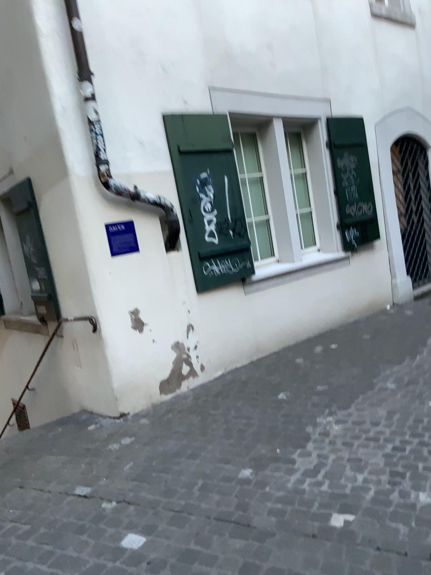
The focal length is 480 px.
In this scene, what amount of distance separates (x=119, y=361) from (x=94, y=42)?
103 inches

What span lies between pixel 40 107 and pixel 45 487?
2.88 meters

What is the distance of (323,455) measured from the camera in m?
2.78

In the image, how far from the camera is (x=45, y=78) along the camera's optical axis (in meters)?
3.74

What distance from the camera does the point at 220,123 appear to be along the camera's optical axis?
479 centimetres

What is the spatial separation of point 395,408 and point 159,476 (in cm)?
166

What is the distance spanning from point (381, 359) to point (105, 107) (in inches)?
128

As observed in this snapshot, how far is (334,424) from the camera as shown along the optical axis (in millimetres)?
3182

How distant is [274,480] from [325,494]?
0.98 feet

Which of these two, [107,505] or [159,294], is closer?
[107,505]

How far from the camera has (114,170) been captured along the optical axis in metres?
4.01

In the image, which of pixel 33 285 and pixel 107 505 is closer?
pixel 107 505

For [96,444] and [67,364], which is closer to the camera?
[96,444]

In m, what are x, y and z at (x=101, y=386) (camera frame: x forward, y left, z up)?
(4.27, 1.01, -0.94)

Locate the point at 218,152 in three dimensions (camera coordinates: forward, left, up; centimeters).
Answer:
(477, -3, 128)

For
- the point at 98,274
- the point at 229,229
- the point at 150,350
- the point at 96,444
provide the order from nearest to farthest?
the point at 96,444 → the point at 98,274 → the point at 150,350 → the point at 229,229

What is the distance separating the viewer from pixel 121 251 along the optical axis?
4.02 metres

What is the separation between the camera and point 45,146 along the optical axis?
399cm

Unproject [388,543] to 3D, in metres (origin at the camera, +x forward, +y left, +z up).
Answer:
(1.99, -0.72, -1.09)

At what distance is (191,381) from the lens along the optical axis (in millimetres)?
4469

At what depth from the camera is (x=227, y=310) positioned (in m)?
4.80

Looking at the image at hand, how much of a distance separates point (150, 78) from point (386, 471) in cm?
364

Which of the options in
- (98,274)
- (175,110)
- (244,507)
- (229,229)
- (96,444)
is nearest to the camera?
(244,507)
